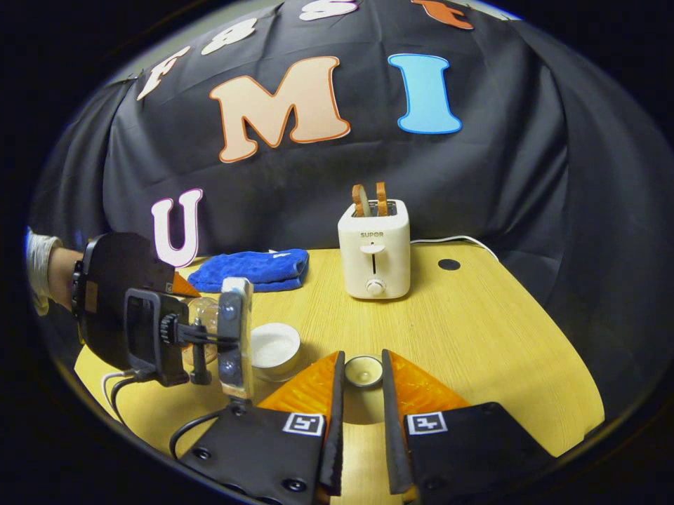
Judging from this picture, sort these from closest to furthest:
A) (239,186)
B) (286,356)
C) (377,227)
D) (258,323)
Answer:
(286,356), (377,227), (258,323), (239,186)

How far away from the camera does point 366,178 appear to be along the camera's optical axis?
1.887 feet

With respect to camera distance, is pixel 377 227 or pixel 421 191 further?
pixel 421 191

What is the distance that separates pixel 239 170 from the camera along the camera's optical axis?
61.2 centimetres

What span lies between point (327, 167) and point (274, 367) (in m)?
0.546

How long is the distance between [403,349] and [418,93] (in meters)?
0.645

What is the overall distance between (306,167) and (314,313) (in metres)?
0.439

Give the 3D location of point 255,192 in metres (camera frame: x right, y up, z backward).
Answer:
(-0.258, 0.210, -0.647)

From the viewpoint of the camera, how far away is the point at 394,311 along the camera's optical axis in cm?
37.8

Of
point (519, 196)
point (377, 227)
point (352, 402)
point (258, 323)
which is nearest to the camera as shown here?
point (352, 402)

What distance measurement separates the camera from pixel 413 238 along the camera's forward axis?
61.3 cm

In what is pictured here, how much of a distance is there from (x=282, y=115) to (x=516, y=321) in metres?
0.755

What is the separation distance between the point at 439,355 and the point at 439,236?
16.45 inches

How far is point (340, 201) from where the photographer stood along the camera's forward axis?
0.622 m

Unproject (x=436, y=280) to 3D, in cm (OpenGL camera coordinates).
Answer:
(21.3, -6.9, -44.8)

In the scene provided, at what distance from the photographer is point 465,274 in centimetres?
44.8

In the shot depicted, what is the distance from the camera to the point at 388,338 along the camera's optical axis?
0.319 m

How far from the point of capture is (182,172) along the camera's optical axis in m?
0.609

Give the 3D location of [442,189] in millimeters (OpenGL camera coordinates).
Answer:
(270, 192, -519)

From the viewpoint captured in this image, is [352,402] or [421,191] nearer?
[352,402]

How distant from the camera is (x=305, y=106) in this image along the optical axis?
48.2 cm

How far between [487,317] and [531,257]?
0.412 metres
